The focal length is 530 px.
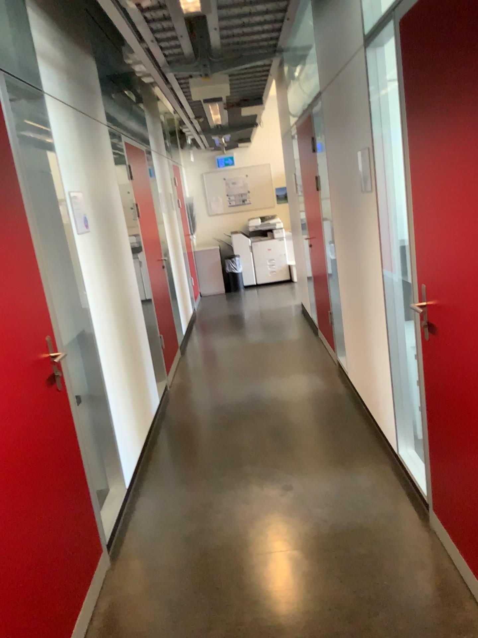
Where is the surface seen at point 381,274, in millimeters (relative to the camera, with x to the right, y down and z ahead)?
(736, -194, 2713)

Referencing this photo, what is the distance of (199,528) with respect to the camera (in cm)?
261

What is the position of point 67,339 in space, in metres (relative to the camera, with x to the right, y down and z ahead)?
(-0.81, 0.13, 2.50)

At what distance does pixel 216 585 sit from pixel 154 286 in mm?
2823

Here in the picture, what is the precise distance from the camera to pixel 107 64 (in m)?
3.76

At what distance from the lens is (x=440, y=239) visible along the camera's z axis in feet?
5.93

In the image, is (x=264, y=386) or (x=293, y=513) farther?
(x=264, y=386)

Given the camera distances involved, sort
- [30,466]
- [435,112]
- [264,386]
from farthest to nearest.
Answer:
[264,386], [30,466], [435,112]

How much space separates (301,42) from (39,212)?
186cm

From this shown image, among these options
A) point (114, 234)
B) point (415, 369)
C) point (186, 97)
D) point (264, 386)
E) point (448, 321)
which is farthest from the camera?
point (264, 386)

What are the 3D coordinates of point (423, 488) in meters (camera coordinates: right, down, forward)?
(0.81, 0.77, 2.30)

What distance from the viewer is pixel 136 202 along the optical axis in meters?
4.40

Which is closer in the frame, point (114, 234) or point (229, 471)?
point (229, 471)

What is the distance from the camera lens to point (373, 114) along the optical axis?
242cm

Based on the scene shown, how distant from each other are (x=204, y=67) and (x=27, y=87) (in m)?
1.11

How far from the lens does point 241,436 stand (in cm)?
354

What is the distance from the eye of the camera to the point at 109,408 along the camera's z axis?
287cm

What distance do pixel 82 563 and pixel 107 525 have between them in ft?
1.44

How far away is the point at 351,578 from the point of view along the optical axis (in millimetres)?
2146

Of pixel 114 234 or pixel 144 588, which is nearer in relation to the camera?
pixel 144 588

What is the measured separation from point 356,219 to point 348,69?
0.80 m

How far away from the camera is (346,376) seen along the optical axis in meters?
4.15

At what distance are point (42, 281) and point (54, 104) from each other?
3.34 ft
